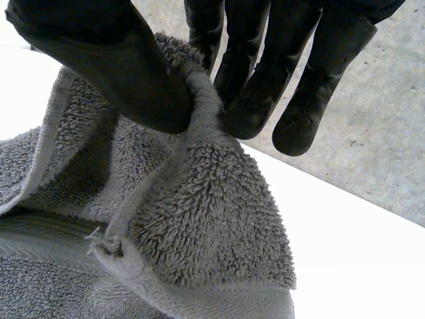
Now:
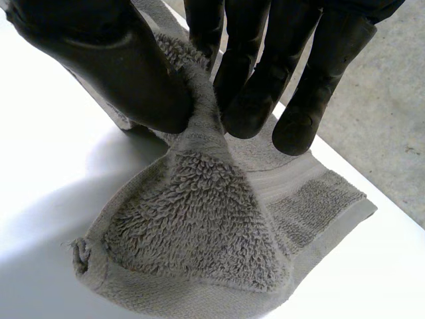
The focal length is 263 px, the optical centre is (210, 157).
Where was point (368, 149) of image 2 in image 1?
[317, 153]
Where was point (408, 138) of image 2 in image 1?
[348, 133]
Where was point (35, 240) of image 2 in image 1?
out of view
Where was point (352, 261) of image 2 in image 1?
[331, 285]
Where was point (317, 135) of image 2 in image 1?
[266, 155]
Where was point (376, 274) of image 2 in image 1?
[359, 289]
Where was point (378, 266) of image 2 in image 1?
[359, 279]
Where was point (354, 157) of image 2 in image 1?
[308, 165]
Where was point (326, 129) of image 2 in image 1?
[272, 147]
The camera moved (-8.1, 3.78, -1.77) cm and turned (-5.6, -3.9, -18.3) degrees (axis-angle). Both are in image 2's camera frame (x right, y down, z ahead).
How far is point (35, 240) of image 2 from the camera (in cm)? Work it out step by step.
In image 1: out of view, so can't triangulate
Depth ~ 22.5 cm
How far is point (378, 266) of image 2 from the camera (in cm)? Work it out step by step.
In image 1: (359, 279)
Lens distortion: small
Corrected for the turn = (359, 279) rotated by (5.6, 3.9, 18.3) degrees = (333, 295)
Shift in x = 333 - 378 = -45 px
Pixels from centre = 333 - 210 = 123 px
Depth = (focal length * move right - pixels from centre * move ahead) / shift = (263 * (-8.1) - 123 * (-1.77)) / (-45) = (-2130.3 - (-217.71)) / (-45) = -1912.59 / (-45) = 42.5 cm
